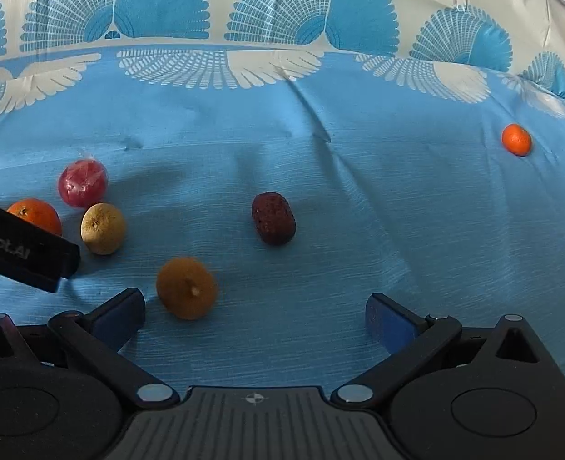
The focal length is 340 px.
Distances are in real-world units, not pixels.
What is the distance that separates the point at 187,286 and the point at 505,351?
120 mm

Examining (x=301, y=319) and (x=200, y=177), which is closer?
(x=301, y=319)

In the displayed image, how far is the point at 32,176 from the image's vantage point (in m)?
0.20

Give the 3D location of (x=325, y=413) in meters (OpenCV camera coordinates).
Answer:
(0.008, 0.033, 0.055)

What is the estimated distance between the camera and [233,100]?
0.30m

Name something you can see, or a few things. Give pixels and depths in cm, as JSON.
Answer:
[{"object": "date", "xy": [273, 218], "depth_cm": 17.7}, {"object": "small orange fruit", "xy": [517, 139], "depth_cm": 29.7}, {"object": "brown fruit", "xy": [186, 287], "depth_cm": 13.6}]

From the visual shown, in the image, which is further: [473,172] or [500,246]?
[473,172]

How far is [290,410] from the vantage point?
5.5cm

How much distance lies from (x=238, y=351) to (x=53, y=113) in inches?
11.55

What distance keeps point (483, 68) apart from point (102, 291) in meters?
0.65

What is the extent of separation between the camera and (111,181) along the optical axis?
20.0 centimetres

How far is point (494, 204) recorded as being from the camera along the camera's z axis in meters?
0.23

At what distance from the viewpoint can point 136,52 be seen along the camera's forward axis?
37.4 cm

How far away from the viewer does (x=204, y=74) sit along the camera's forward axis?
34.4 centimetres

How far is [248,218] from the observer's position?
19.1 centimetres

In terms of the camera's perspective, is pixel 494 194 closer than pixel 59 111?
Yes

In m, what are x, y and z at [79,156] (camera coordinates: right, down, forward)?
(-0.152, -0.054, 0.218)

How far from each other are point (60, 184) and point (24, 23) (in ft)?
1.19
